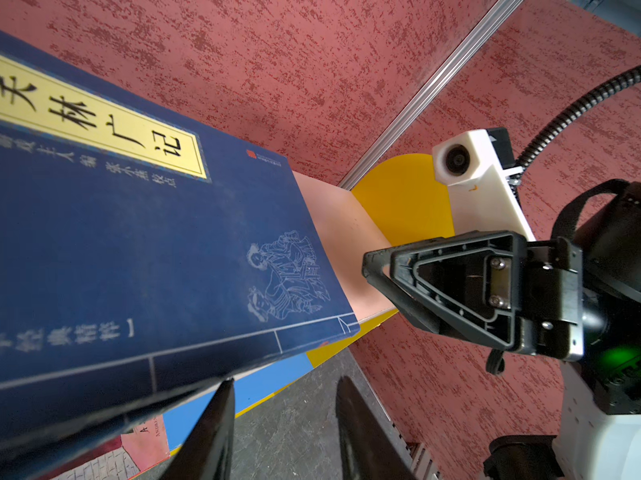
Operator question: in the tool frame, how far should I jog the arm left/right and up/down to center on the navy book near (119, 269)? 0.056m left and 0.037m up.
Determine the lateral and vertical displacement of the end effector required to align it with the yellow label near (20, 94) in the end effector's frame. 0.097m left and 0.088m up.
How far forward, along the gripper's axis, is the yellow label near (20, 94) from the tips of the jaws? 0.052m.
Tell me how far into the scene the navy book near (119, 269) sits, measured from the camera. 0.093m.
